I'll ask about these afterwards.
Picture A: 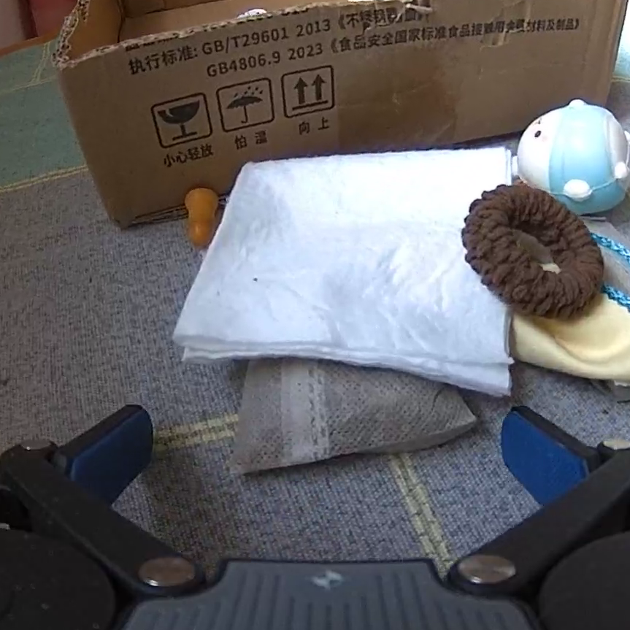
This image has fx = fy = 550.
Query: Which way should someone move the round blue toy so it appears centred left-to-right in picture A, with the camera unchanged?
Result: left
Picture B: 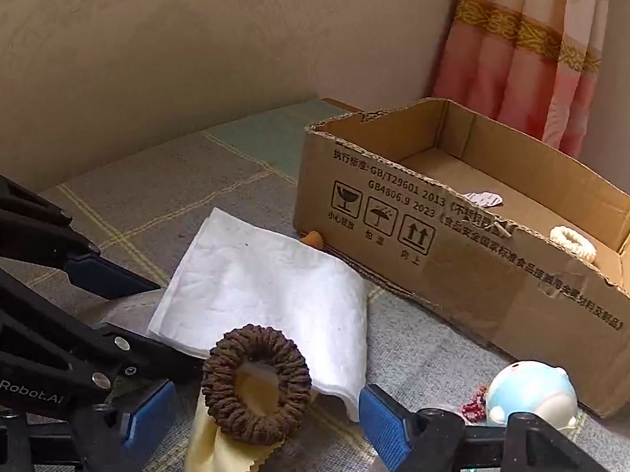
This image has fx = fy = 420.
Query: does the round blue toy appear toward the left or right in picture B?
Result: right
